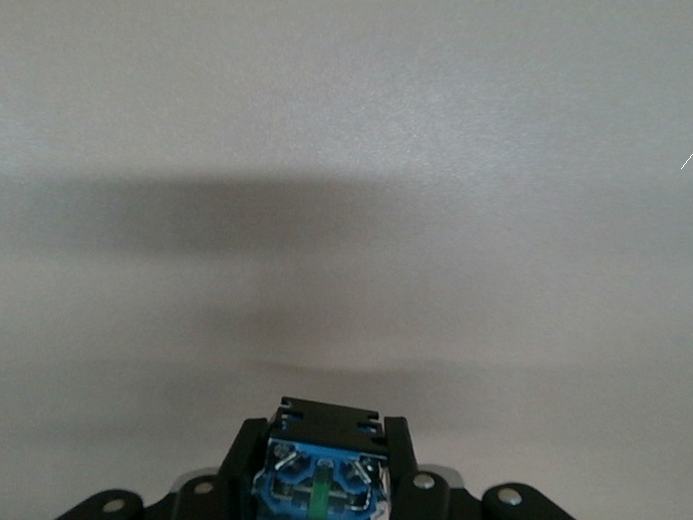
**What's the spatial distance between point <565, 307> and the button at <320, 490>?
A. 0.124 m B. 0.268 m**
A. 0.124 m

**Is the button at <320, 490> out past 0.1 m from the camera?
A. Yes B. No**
A. Yes

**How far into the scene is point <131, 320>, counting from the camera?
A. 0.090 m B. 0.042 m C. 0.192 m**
C. 0.192 m

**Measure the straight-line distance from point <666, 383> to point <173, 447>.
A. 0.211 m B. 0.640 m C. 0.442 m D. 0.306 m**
A. 0.211 m

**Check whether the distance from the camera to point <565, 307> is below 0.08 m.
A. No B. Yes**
A. No

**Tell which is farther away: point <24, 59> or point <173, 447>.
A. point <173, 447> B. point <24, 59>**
A. point <173, 447>

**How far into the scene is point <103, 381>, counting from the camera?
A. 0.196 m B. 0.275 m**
A. 0.196 m

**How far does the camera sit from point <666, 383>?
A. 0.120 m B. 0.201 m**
B. 0.201 m

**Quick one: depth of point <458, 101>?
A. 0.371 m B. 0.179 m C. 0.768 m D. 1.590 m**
B. 0.179 m

